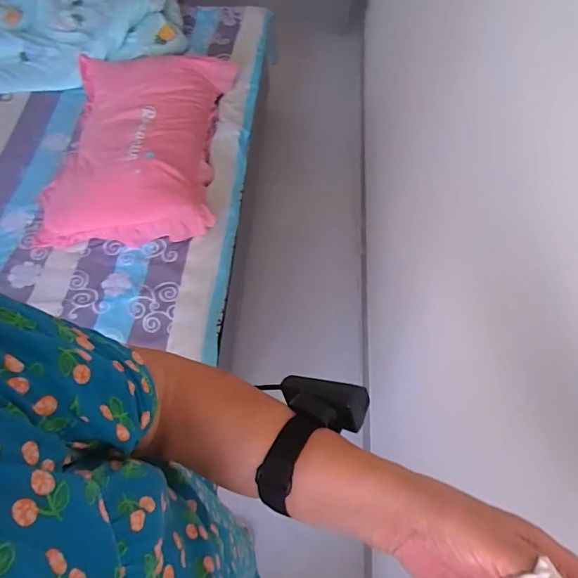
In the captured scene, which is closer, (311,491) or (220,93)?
(311,491)

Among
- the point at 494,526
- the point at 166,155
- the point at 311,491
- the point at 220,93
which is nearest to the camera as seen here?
the point at 494,526

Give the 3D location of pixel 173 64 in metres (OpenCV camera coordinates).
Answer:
(-0.339, -0.659, 1.303)

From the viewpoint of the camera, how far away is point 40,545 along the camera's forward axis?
0.198 meters

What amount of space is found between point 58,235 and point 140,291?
0.262 metres

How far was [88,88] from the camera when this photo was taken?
134.2cm

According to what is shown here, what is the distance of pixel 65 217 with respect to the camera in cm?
110.6

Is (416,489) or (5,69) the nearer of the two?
(416,489)

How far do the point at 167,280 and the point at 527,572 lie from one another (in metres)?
0.909

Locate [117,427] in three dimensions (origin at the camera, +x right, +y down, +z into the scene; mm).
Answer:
(-105, 85, 273)

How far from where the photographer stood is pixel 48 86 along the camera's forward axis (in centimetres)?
135.0

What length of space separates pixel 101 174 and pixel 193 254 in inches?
12.64

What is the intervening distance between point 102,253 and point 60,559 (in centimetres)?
97.1

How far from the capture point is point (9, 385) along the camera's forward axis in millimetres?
219

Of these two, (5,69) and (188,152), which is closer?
(188,152)

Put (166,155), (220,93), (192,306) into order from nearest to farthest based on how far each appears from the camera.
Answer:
(192,306) < (166,155) < (220,93)

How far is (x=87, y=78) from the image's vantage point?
1.343 m

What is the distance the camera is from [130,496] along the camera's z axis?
0.261 m

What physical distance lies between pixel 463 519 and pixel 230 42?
1608 mm

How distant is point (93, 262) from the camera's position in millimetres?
1082

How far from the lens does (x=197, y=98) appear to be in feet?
4.120

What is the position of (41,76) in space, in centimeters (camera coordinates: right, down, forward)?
(-75.5, -64.8, 135.8)

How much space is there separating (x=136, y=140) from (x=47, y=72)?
1.665 feet
